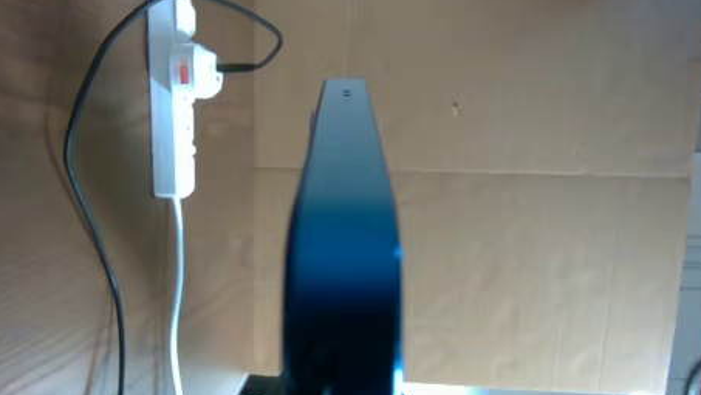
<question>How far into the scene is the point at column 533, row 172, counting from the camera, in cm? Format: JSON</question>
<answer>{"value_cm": 90.2}</answer>
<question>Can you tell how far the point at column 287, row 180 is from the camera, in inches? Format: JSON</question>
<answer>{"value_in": 37.6}</answer>
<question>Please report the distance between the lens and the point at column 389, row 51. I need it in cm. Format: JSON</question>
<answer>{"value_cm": 90.3}</answer>
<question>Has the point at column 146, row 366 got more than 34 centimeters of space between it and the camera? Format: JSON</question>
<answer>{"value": true}</answer>
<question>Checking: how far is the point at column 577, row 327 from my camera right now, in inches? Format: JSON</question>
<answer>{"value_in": 36.4}</answer>
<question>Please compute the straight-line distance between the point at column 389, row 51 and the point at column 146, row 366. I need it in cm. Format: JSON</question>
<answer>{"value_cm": 64.9}</answer>
